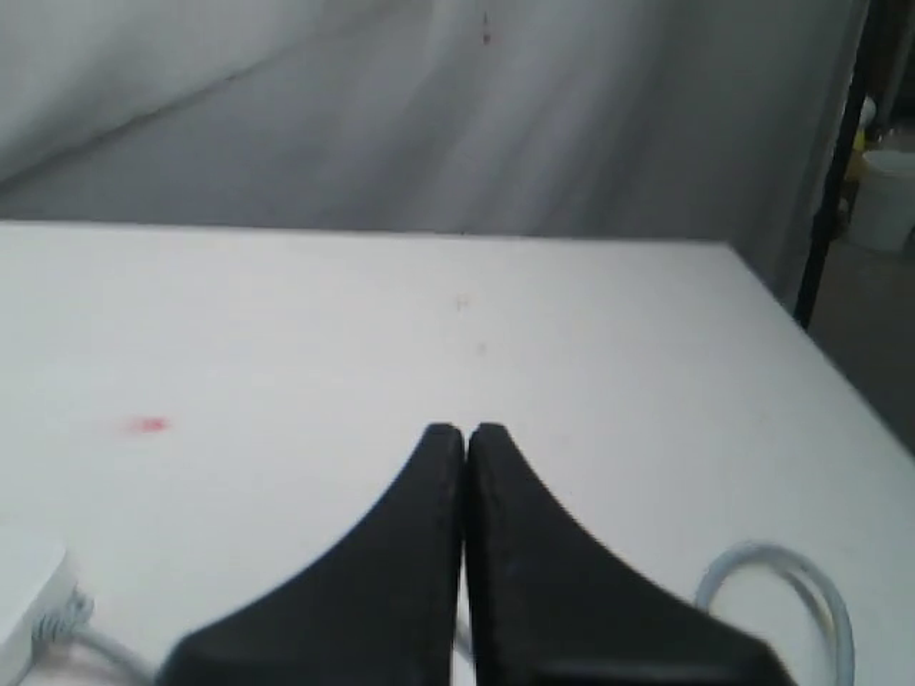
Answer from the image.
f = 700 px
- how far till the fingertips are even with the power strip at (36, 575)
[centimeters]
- 14.2 centimeters
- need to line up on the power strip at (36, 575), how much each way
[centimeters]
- left: 17.6 centimeters; down: 13.3 centimeters
